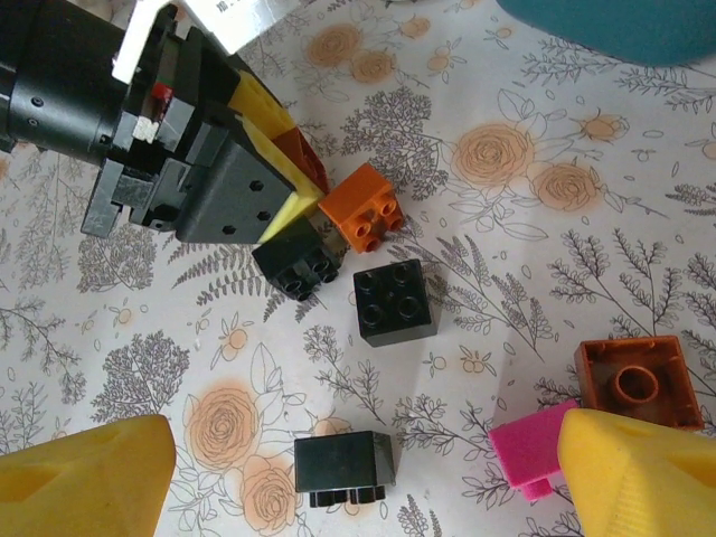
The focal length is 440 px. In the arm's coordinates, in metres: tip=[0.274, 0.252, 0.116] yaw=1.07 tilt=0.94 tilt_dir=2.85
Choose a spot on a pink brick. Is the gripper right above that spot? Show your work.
Pink brick: at (530, 448)
Going straight down, the gripper lands at: (432, 459)
Offset right in the image ≈ 0.037 m
Offset up in the image ≈ 0.001 m
Image right, in the arm's axes = (cos(yaw), sin(yaw)) = (cos(1.07), sin(1.07)) = (0.480, 0.877)
Image up, in the arm's axes = (-sin(yaw), cos(yaw)) = (-0.877, 0.480)
Move = offset right × image right + offset up × image up = 0.037 × (0.480, 0.877) + 0.001 × (-0.877, 0.480) = (0.017, 0.033) m
Target = tip + move = (0.274, 0.252) + (0.017, 0.033) = (0.291, 0.285) m
Distance to move = √(0.017² + 0.033²) = 0.037 m
Lined up (within 0.02 m)? 0.037 ≥ 0.02, so no
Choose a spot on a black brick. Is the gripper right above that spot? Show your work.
Black brick: at (345, 469)
Going straight down, the gripper lands at: (432, 459)
Offset right in the image ≈ -0.028 m
Offset up in the image ≈ -0.004 m
Image right, in the arm's axes = (cos(yaw), sin(yaw)) = (cos(1.07), sin(1.07)) = (0.480, 0.877)
Image up, in the arm's axes = (-sin(yaw), cos(yaw)) = (-0.877, 0.480)
Move = offset right × image right + offset up × image up = -0.028 × (0.480, 0.877) + (-0.004) × (-0.877, 0.480) = (-0.010, -0.026) m
Target = tip + move = (0.274, 0.252) + (-0.010, -0.026) = (0.264, 0.226) m
Distance to move = √((-0.010)² + (-0.026)²) = 0.028 m
Lined up (within 0.02 m)? 0.028 ≥ 0.02, so no
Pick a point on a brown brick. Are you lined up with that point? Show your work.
Brown brick: at (639, 383)
Going straight down, the gripper lands at: (432, 459)
Offset right in the image ≈ 0.078 m
Offset up in the image ≈ 0.021 m
Image right, in the arm's axes = (cos(yaw), sin(yaw)) = (cos(1.07), sin(1.07)) = (0.480, 0.877)
Image up, in the arm's axes = (-sin(yaw), cos(yaw)) = (-0.877, 0.480)
Move = offset right × image right + offset up × image up = 0.078 × (0.480, 0.877) + 0.021 × (-0.877, 0.480) = (0.019, 0.078) m
Target = tip + move = (0.274, 0.252) + (0.019, 0.078) = (0.293, 0.330) m
Distance to move = √(0.019² + 0.078²) = 0.080 m
Lined up (within 0.02 m)? 0.080 ≥ 0.02, so no
